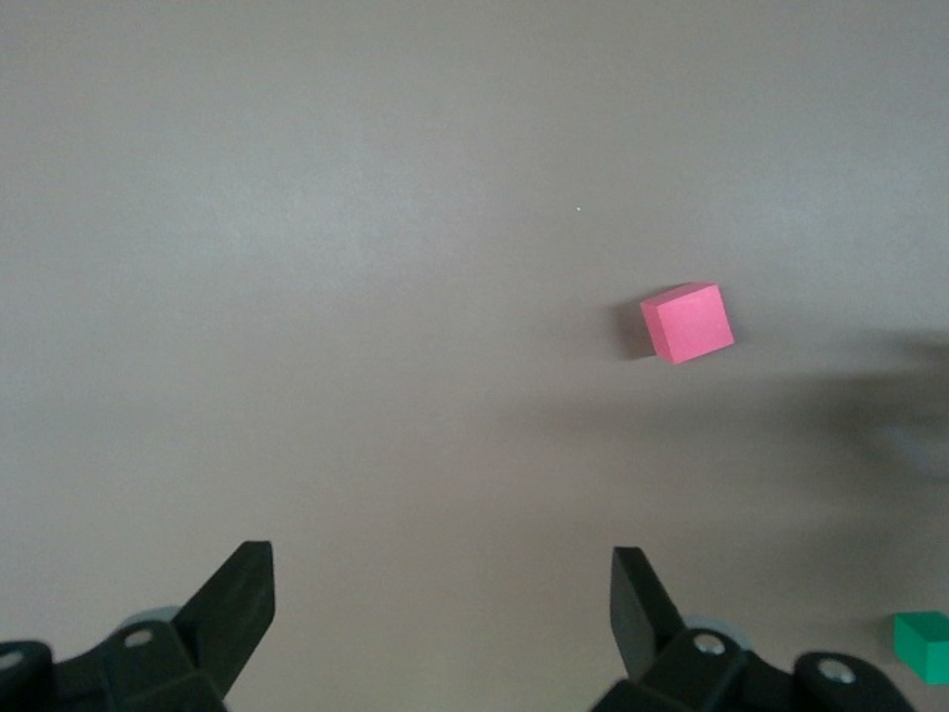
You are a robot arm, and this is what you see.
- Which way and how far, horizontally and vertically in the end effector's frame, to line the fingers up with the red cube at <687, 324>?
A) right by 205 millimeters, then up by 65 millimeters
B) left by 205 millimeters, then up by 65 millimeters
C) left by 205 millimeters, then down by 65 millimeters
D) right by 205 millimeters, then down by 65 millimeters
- A) right by 205 millimeters, then up by 65 millimeters
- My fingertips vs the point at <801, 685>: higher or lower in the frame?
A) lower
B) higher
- B) higher
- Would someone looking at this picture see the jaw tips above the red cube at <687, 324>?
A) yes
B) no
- B) no
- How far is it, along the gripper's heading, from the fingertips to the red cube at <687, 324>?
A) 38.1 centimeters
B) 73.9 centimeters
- A) 38.1 centimeters
